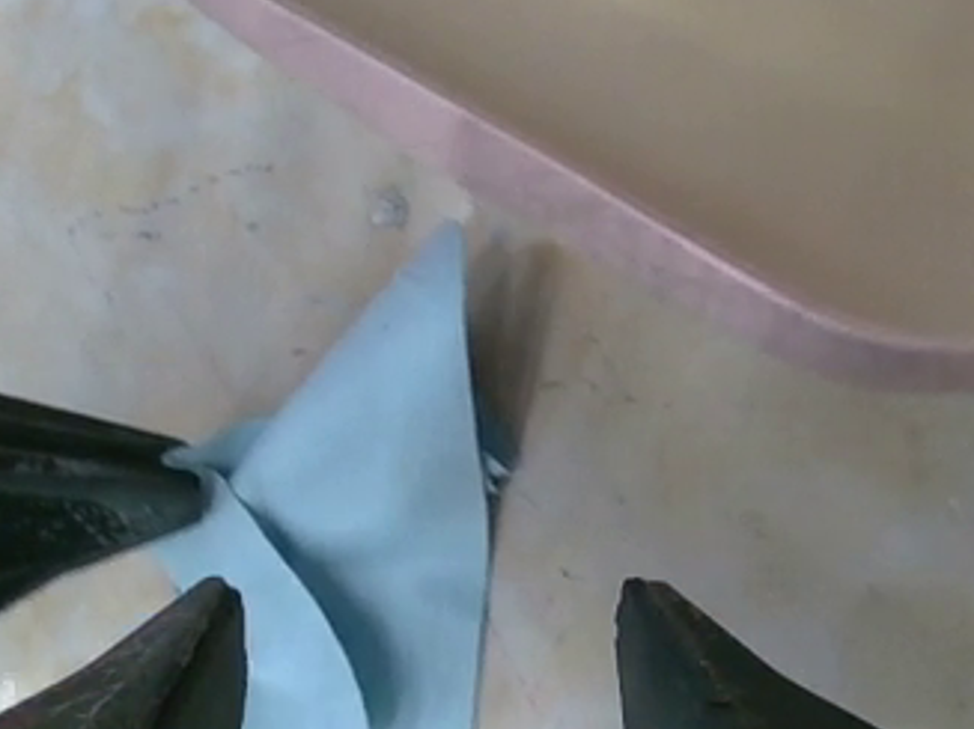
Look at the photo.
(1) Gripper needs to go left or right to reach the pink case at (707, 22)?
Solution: Hmm, right.
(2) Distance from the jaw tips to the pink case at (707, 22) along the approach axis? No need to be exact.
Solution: Roughly 8 centimeters.
